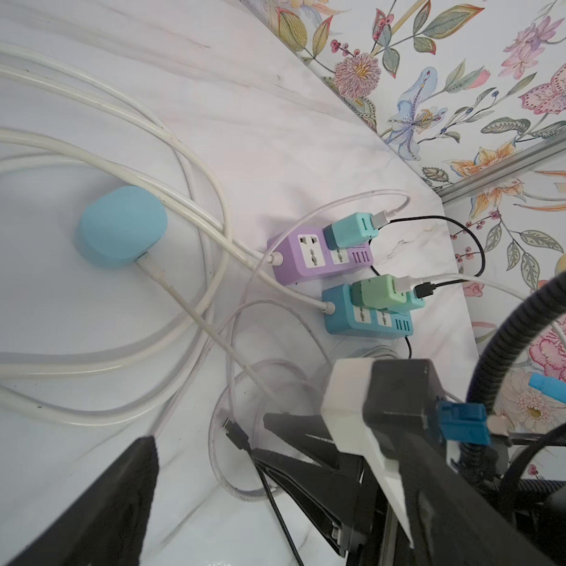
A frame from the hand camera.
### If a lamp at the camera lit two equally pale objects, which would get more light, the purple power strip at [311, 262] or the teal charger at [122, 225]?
the teal charger

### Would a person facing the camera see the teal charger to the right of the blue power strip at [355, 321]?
yes

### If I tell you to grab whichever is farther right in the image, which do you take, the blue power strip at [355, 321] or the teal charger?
the blue power strip

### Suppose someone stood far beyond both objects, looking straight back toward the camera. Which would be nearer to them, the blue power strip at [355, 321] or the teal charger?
the blue power strip

